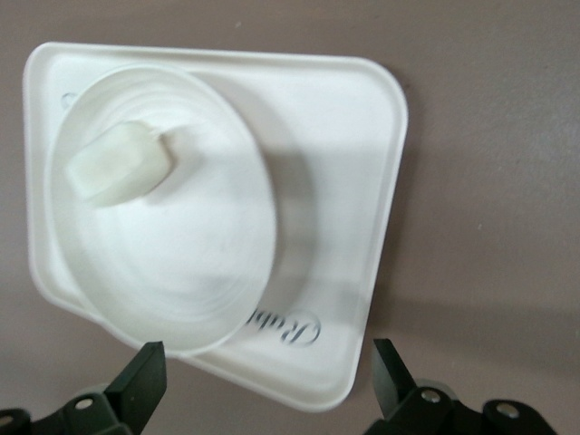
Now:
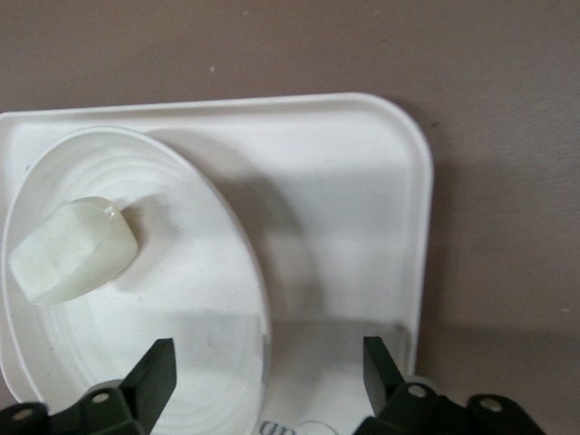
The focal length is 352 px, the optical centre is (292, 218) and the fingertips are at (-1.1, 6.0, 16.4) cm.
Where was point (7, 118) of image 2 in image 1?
[50, 48]
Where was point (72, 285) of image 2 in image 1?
[119, 191]
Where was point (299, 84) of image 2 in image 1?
[311, 46]
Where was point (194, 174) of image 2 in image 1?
[228, 112]
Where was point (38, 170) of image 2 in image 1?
[86, 96]
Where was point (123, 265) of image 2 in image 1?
[159, 179]
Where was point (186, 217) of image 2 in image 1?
[211, 146]
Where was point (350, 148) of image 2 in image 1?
[349, 101]
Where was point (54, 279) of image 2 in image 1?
[106, 183]
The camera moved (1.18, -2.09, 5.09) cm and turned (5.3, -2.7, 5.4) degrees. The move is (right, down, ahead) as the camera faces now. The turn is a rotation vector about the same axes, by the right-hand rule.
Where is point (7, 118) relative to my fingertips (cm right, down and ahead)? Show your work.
Same point in image 1: (50, 48)
Lens distortion: small
Without the rotation = (50, 48) rotated by (-5.3, 2.7, -5.4) degrees = (69, 112)
Parallax in x = 69 - 7 = 62 px
Pixels from centre = 69 - 292 = -223 px
Depth = (focal length × move right - pixels from centre × move ahead) / parallax = (352 × 1.18 - (-223) × 5.09) / 62 = (415.36 - (-1135.07)) / 62 = 1550.43 / 62 = 25.0 cm
Right of the camera ≈ -20.4 cm
Down from the camera ≈ -7.2 cm
Offset = (right, down, depth) - fingertips = (-20.4, -7.2, 25.0) - (-1.1, 6.0, 16.4) = (-19.3, -13.2, 8.6) cm
Between the fingers? no
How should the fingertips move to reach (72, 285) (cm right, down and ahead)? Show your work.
Same point in image 1: (119, 191)
Lens distortion: small
Without the rotation = (119, 191) rotated by (-5.3, 2.7, -5.4) degrees = (139, 239)
Parallax in x = 139 - 72 = 67 px
Pixels from centre = 139 - 292 = -153 px
Depth = (focal length × move right - pixels from centre × move ahead) / parallax = (352 × 1.18 - (-153) × 5.09) / 67 = (415.36 - (-778.77)) / 67 = 1194.13 / 67 = 17.8 cm
Right of the camera ≈ -11.3 cm
Down from the camera ≈ 3.4 cm
Offset = (right, down, depth) - fingertips = (-11.3, 3.4, 17.8) - (-1.1, 6.0, 16.4) = (-10.2, -2.6, 1.4) cm
Between the fingers? no
